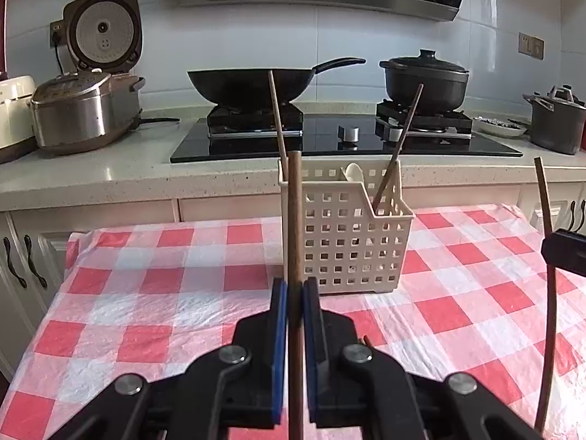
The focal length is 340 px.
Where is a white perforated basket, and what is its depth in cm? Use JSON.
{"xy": [352, 247], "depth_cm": 36.7}
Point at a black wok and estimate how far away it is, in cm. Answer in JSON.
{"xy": [243, 89], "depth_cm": 68.0}
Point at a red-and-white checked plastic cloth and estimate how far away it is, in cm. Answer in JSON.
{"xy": [147, 299], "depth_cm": 38.0}
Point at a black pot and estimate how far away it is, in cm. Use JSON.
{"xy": [443, 79], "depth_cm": 72.4}
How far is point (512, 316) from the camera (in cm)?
33.9
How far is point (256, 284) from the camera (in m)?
0.42
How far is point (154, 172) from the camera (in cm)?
53.5
